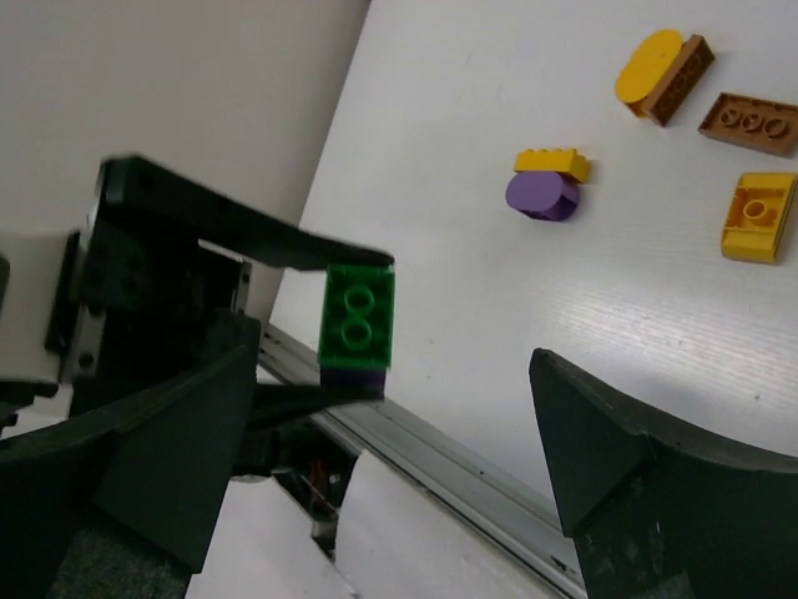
Q1. Suppose a robot must pull the purple rounded brick seen at <541, 194>, not push it, so it ends up further off-centre in the image. Which side of the purple rounded brick seen at <541, 194> should the gripper hold, right or left?
A. left B. right
A1. B

Q2. Panning a tight window horizontally from the green brick seen at <358, 293> toward the purple rounded brick seen at <541, 194>: is that a pan to the right or left?
A. right B. left
A2. A

Q3. After a quarter turn clockwise of the image, which of the green brick seen at <358, 293> or the purple rounded brick seen at <541, 194> lies closer to the left edge?
A. the purple rounded brick B. the green brick
A3. B

Q4. If y grows downward from the top of the photo, does the green brick seen at <358, 293> have a bigger y than the purple rounded brick seen at <541, 194>?
A. yes B. no
A4. A

Q5. Sorting objects by depth in ascending order, with depth measured from the camera, which comes first, the green brick seen at <358, 293> or the purple rounded brick seen at <541, 194>?
A. the green brick B. the purple rounded brick
A5. A

